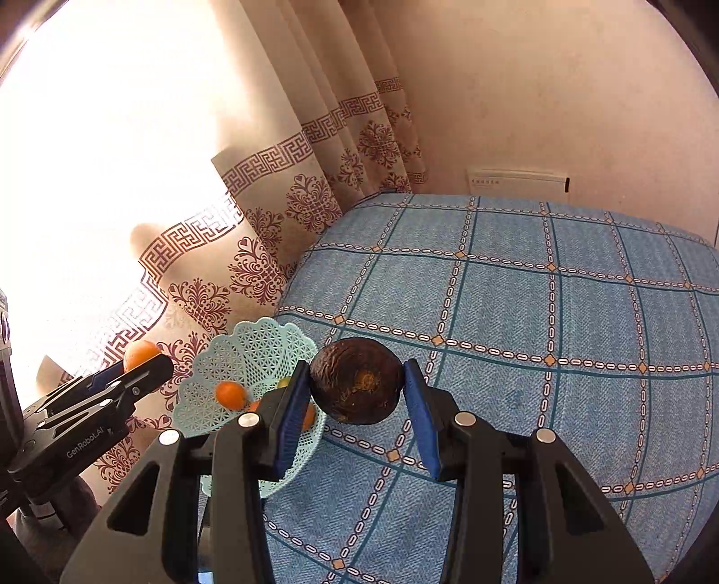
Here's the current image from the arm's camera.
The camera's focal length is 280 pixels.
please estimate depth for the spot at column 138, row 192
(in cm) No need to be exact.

27 cm

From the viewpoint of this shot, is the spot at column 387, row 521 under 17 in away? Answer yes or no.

yes

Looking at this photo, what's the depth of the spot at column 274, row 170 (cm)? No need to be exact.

45 cm

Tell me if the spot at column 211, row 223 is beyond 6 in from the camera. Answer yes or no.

yes

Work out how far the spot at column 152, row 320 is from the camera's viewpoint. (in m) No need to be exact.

0.26 m

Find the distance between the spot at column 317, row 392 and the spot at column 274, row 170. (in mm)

455 mm

